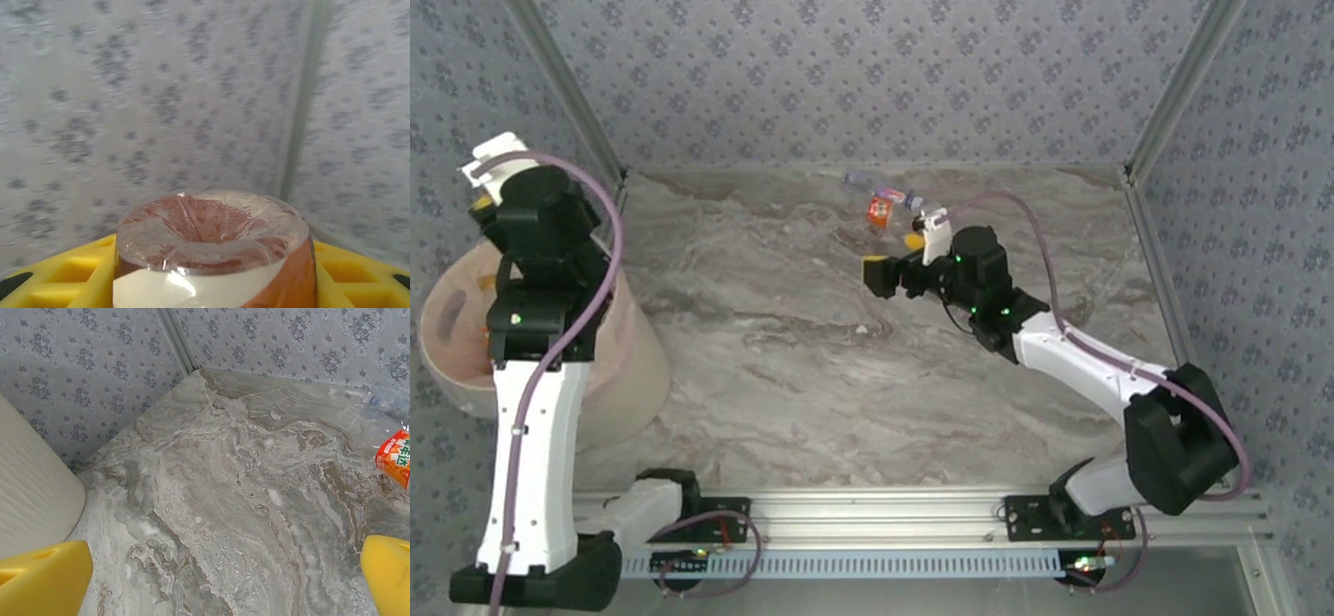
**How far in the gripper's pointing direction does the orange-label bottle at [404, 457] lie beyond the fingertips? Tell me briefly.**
I'd say 19.2 cm.

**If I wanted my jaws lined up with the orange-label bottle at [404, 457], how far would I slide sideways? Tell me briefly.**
Maybe 19.5 cm right.

